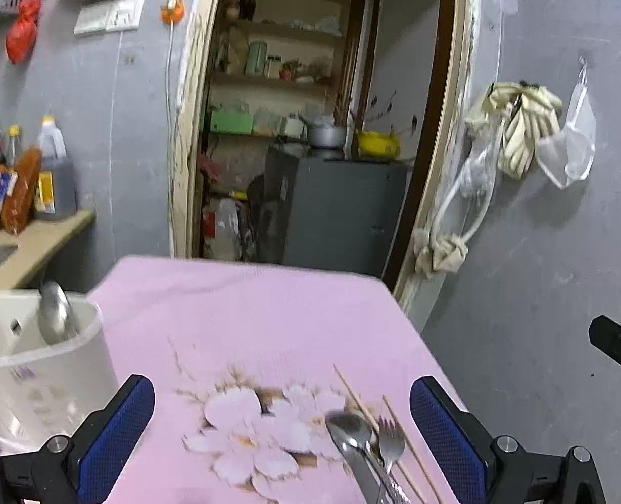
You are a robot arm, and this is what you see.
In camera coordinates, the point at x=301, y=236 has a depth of 1.19 m.
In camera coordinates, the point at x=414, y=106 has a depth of 1.21 m.
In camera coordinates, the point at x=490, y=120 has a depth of 0.66 m.
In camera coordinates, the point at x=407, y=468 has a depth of 0.21 m.
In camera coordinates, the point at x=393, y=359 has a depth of 0.36 m.
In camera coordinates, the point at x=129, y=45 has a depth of 0.50 m.
